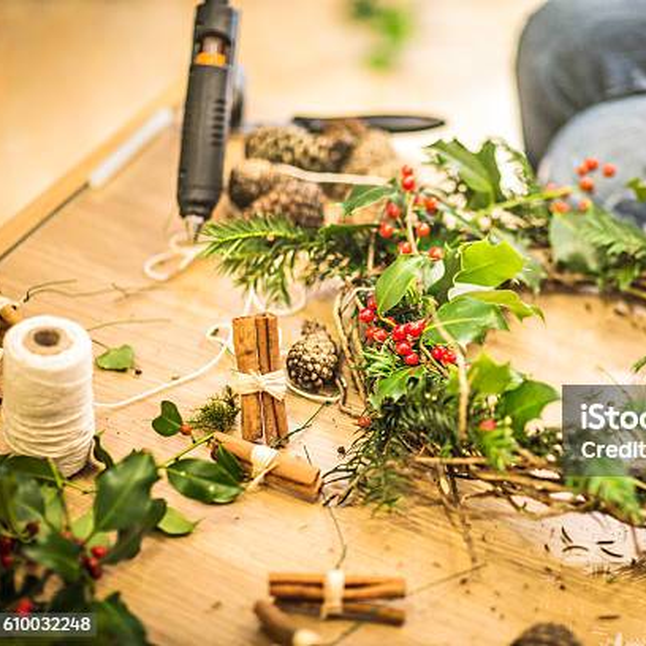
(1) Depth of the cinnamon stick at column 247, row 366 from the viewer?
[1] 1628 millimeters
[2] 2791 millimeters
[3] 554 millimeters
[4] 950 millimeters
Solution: [4]
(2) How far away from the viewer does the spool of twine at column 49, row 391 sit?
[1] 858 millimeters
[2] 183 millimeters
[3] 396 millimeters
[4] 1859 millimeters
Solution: [1]
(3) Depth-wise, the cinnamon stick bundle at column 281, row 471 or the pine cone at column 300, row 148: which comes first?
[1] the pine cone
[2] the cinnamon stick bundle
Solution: [2]
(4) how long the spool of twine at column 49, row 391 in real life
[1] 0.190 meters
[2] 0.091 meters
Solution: [2]
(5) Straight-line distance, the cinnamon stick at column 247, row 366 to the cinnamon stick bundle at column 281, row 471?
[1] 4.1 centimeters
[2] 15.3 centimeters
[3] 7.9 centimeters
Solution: [3]
